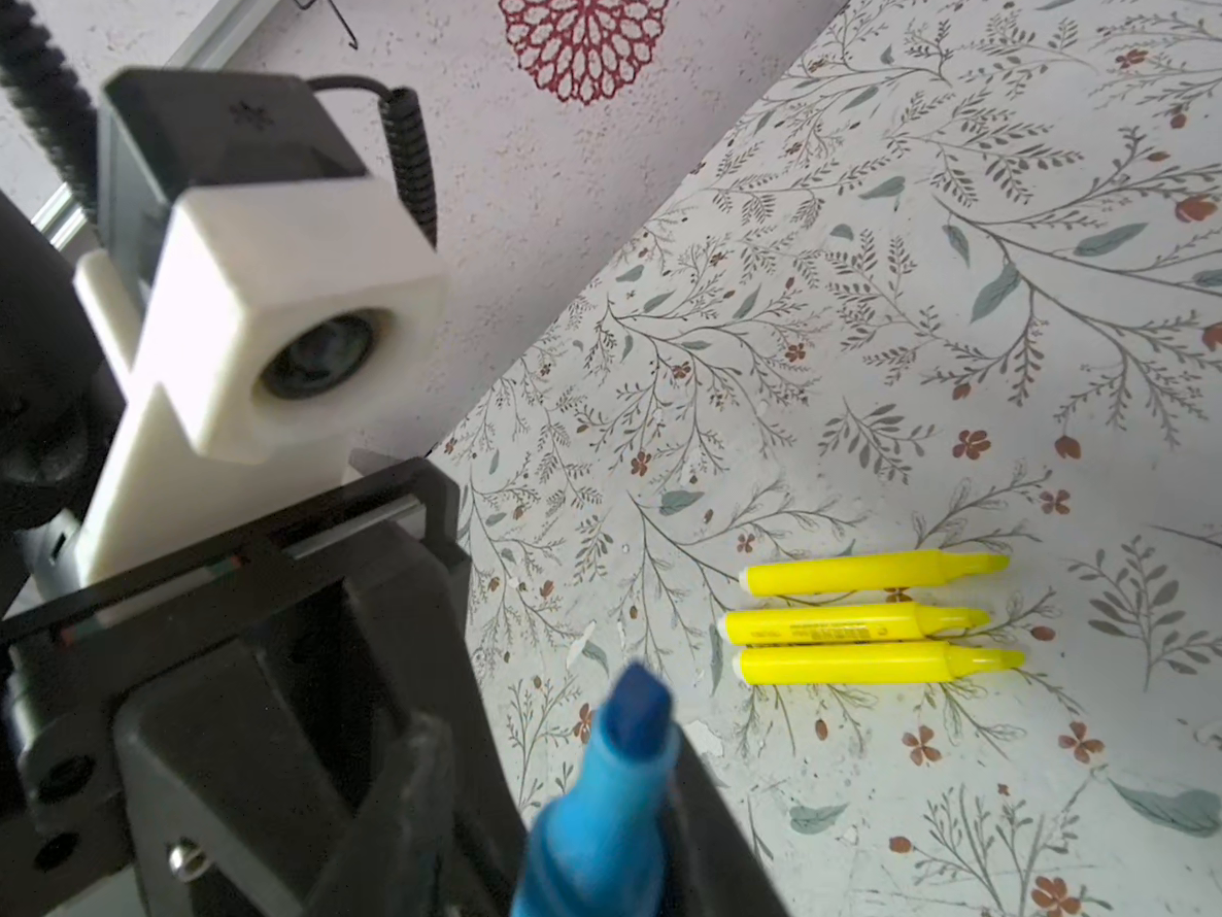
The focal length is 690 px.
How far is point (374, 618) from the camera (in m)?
0.12
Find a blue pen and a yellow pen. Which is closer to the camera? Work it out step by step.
Blue pen: pixel (595, 864), depth ~ 7.3 cm
Yellow pen: pixel (896, 620), depth ~ 31.0 cm
Comparison: 7.3 < 31.0
Answer: blue pen
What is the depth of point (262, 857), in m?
0.09
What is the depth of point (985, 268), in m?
0.40
